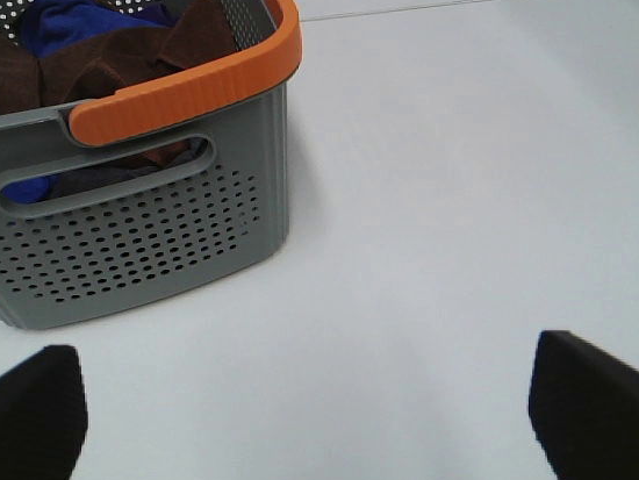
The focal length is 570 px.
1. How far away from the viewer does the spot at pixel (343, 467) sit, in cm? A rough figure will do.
36 cm
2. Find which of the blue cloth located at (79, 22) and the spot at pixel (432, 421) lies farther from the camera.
The blue cloth located at (79, 22)
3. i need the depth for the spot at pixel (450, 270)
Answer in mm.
455 mm
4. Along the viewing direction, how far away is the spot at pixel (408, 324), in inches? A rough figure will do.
17 in
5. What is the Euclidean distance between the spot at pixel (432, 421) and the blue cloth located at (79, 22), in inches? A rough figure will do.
19 in
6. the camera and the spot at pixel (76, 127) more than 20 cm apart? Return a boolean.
True
